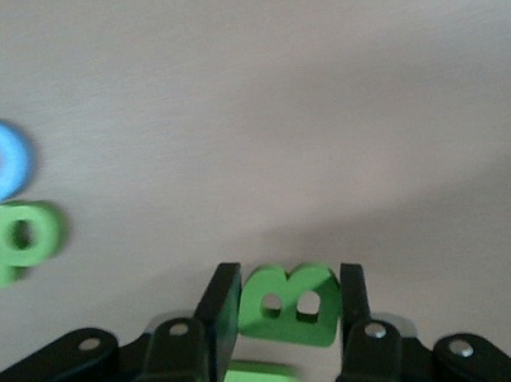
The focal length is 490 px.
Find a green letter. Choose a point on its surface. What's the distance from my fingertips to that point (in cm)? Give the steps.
Where the fingertips would meet: at (288, 306), depth ≈ 16.4 cm
Green letter: at (288, 324), depth ≈ 15.6 cm
Ahead = object depth - fingertip depth = 15.6 - 16.4 = -0.8 cm
Right of the fingertips ≈ 0.0 cm
Down from the fingertips ≈ 0.3 cm
Distance = sqrt(ahead^2 + right^2 + down^2) = sqrt((-0.8)^2 + 0.0^2 + 0.3^2) = 0.9 cm
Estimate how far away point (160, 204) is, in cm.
19.3
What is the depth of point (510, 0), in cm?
19.8
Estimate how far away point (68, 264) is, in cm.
19.1
